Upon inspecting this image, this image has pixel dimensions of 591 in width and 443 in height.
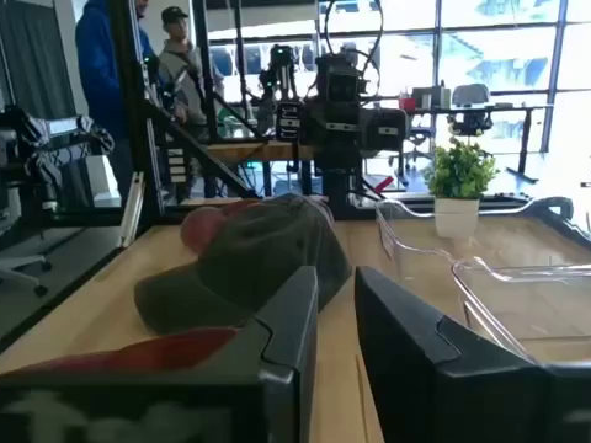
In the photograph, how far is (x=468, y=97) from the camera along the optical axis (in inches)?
150.46

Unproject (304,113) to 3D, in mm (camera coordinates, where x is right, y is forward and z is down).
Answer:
(14, 585, -157)

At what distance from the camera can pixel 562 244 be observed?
604mm

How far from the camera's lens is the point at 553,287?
48.5cm

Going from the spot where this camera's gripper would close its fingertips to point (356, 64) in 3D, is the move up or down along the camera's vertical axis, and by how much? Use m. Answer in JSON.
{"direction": "up", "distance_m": 0.270}

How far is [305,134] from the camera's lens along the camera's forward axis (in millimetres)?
585

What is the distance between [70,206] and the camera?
2.866 ft

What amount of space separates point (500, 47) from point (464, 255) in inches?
152.52

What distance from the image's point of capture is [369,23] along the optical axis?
146.73 inches

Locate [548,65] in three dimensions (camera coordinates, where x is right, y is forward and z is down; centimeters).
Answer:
(233.2, 361.2, -143.5)

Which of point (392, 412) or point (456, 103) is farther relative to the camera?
point (456, 103)

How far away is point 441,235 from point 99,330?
20.00 inches

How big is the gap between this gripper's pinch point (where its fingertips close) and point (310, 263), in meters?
0.35

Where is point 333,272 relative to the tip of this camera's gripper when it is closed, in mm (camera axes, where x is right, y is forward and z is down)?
(31, 361, 41)

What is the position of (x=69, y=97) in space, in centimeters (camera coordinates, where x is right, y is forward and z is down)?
(-194.6, 348.1, -106.7)

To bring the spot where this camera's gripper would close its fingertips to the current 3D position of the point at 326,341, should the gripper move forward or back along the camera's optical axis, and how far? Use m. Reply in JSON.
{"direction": "forward", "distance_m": 0.301}

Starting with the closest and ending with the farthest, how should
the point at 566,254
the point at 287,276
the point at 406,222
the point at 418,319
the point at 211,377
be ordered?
1. the point at 211,377
2. the point at 418,319
3. the point at 287,276
4. the point at 566,254
5. the point at 406,222

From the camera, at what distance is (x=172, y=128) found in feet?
2.44

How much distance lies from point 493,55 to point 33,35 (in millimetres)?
3930

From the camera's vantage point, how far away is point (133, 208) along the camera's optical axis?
0.73 meters

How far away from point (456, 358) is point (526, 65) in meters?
4.43

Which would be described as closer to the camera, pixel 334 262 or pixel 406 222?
pixel 334 262

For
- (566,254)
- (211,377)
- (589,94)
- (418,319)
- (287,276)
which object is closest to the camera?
(211,377)

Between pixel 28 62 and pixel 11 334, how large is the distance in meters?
3.44

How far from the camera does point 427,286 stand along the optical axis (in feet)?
1.66

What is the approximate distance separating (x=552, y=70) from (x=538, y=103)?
11.98 inches

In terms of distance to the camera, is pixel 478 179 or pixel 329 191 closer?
pixel 478 179
